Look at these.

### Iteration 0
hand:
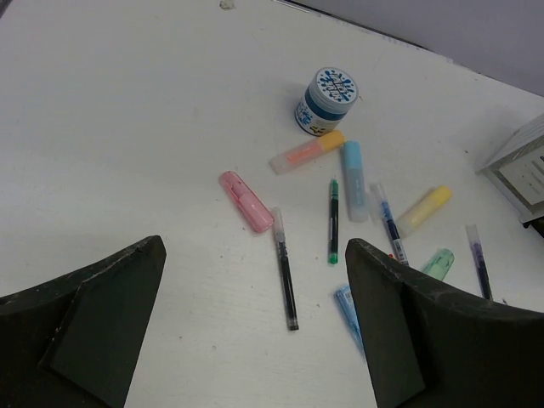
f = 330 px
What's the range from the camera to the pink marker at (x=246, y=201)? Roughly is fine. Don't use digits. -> fifteen inches
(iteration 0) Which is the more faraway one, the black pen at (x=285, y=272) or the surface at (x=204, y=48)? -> the surface at (x=204, y=48)

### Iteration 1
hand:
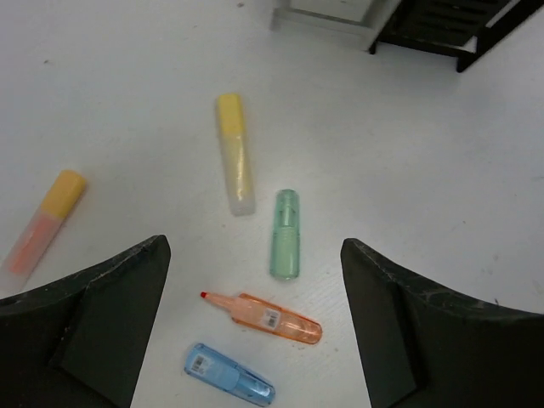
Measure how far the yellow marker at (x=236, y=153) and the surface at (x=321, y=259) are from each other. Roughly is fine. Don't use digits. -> five inches

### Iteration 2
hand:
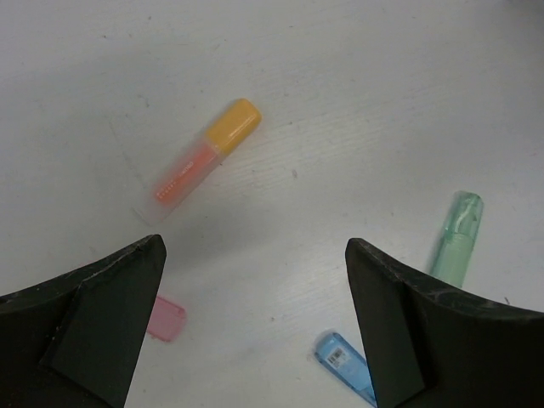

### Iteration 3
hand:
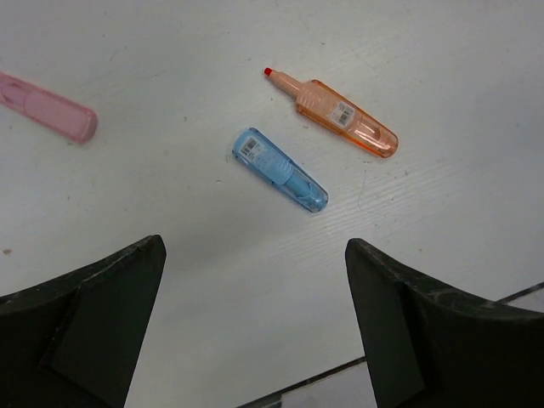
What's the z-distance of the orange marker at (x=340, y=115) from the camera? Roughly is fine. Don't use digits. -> ten inches
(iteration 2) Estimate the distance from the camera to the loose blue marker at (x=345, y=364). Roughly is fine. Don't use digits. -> ten inches
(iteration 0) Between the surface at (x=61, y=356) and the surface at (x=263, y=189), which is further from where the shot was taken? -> the surface at (x=263, y=189)
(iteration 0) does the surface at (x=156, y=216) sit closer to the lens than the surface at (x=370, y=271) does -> no
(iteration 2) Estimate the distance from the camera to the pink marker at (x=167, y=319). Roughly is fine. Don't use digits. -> ten inches
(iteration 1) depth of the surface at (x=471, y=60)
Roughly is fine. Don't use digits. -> fourteen inches
